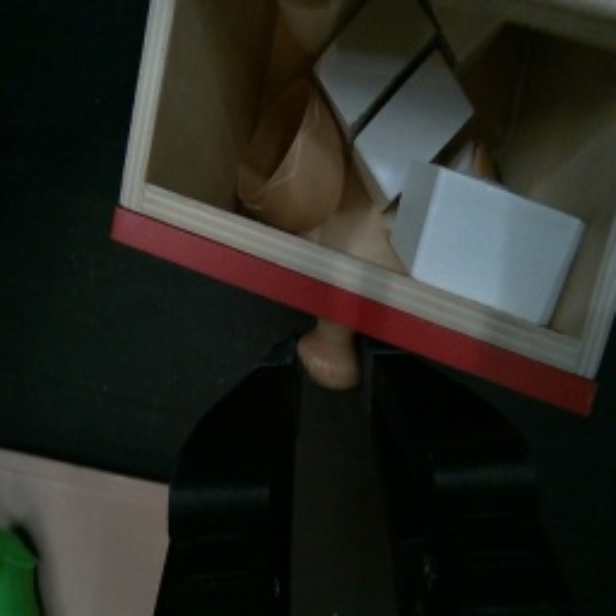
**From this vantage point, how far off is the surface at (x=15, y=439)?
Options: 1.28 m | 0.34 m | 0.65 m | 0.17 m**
0.17 m

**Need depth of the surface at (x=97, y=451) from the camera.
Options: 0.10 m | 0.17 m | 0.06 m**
0.17 m

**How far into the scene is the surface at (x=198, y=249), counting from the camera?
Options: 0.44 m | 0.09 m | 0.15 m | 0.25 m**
0.09 m

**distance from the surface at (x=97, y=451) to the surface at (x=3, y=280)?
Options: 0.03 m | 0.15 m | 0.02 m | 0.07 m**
0.07 m

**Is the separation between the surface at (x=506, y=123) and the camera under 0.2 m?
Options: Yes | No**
Yes

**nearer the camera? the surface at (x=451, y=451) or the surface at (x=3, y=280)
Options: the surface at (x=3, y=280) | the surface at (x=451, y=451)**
the surface at (x=451, y=451)

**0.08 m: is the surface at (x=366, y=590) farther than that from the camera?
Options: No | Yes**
Yes

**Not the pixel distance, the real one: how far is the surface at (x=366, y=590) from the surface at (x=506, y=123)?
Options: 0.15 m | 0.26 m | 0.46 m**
0.15 m

